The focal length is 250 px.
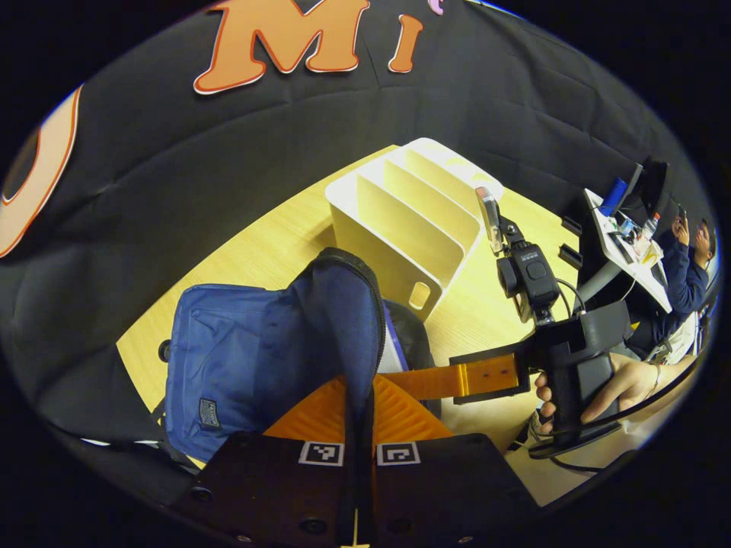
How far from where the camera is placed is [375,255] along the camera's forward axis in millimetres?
377

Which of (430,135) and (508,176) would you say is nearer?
(430,135)

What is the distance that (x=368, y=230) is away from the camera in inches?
13.27

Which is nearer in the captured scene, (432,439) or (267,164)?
(432,439)

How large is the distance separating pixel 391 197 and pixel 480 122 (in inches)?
38.44

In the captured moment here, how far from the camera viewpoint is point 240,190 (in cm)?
44.1

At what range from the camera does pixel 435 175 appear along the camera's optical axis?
1.522 ft

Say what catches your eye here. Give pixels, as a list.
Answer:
- seated person [685, 267]

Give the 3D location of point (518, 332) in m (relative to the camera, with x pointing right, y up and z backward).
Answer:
(0.308, -0.129, -0.405)

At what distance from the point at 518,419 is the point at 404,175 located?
1.868 ft

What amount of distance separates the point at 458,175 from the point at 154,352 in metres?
0.79

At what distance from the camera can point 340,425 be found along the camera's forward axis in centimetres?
8.4

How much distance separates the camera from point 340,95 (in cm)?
42.9

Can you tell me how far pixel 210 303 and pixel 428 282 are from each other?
0.34 m

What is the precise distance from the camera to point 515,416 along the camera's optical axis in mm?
309

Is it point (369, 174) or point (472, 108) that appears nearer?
point (369, 174)

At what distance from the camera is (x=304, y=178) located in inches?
23.03

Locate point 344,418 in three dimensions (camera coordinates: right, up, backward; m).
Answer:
(-0.008, -0.072, -0.089)
